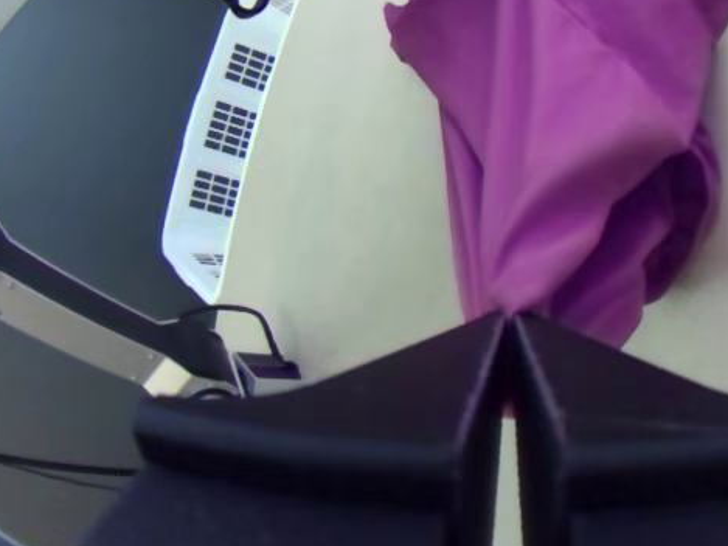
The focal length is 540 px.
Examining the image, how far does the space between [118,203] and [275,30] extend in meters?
0.725

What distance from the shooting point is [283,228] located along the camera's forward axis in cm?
59.0

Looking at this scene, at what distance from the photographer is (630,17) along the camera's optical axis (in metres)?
0.197

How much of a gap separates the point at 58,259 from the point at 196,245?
0.638 m

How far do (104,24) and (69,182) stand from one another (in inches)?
18.21

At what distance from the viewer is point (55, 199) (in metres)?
1.330

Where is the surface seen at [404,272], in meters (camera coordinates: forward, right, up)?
(0.399, 0.030, 0.001)

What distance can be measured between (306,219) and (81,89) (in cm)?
119.4

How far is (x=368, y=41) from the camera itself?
1.620 ft

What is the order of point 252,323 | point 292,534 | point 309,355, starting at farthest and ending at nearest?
1. point 252,323
2. point 309,355
3. point 292,534

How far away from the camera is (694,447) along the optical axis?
3.5 centimetres

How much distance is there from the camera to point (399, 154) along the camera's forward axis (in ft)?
1.377

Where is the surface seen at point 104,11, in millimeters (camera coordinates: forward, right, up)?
(1326, -831, 707)

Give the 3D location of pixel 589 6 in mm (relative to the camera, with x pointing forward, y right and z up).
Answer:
(204, 98, 121)

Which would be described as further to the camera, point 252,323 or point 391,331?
point 252,323

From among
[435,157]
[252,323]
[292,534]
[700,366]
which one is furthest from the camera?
[252,323]

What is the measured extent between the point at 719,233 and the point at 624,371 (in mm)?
193

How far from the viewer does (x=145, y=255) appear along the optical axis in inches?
58.87

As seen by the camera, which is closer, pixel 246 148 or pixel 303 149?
pixel 303 149

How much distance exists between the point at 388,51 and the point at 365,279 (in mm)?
207

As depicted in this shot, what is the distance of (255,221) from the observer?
2.195 ft

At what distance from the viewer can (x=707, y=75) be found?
0.207 m

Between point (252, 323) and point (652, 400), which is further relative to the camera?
point (252, 323)
